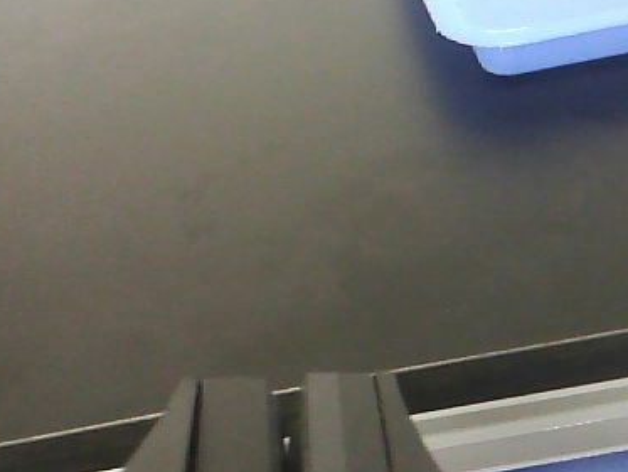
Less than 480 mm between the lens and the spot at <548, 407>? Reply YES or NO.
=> YES
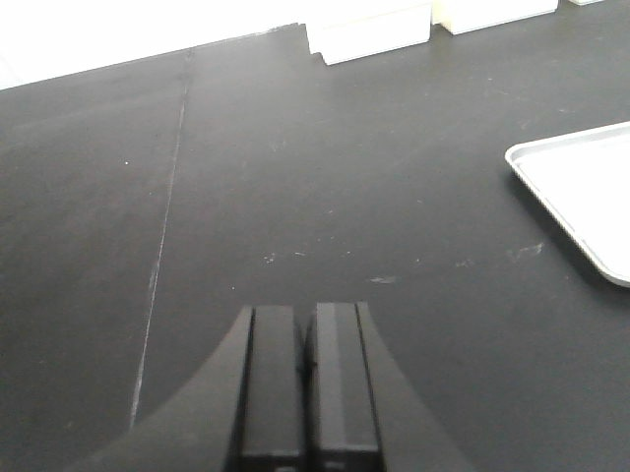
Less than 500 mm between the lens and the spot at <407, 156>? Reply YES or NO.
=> YES
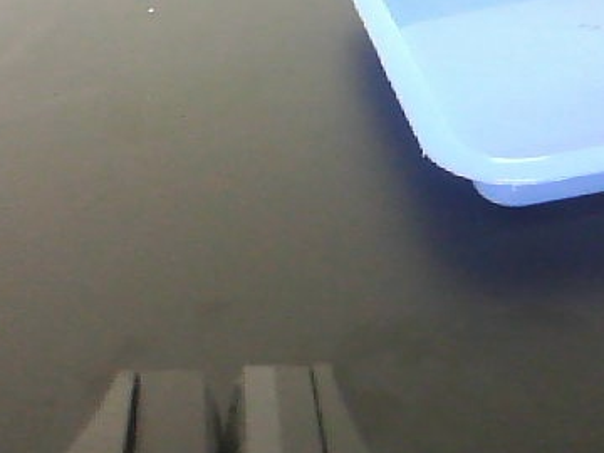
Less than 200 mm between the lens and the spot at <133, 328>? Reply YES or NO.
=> NO
